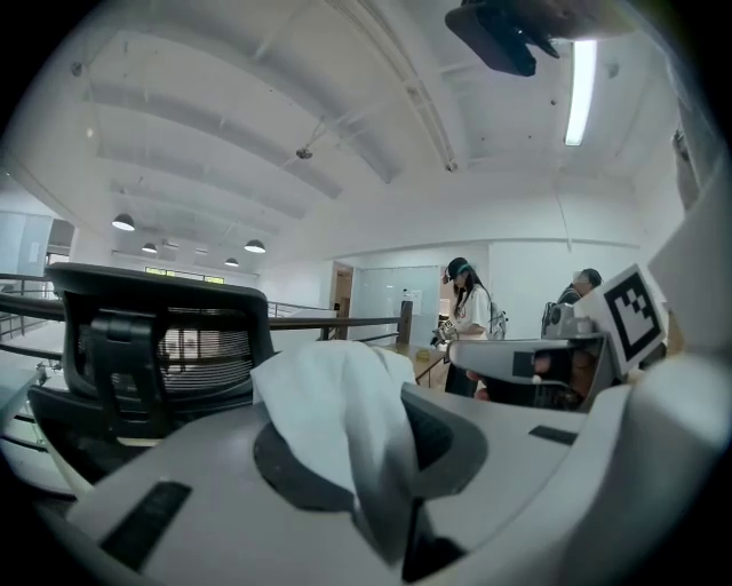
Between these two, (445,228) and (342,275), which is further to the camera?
(342,275)

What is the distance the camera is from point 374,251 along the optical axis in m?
3.279

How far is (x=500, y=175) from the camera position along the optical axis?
6.293 feet

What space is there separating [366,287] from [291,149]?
402.4 centimetres

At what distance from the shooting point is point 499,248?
2082mm

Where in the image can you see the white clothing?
(326, 395)

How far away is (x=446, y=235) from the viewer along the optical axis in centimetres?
245.5

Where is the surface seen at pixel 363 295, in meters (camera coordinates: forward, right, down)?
(5.426, -0.094, -0.011)

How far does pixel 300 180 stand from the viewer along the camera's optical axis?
10.404 ft

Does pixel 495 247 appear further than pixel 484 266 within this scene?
No

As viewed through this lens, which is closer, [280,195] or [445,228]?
[445,228]

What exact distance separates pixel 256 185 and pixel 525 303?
565.0 centimetres

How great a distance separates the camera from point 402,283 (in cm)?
466.2

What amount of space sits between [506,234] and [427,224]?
121.3cm

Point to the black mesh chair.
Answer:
(150,345)

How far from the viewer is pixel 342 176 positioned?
3122 millimetres

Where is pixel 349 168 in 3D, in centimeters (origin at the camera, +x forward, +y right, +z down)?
(286.4, -32.0, -245.0)

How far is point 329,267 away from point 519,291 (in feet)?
13.720

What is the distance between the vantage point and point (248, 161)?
2508 mm
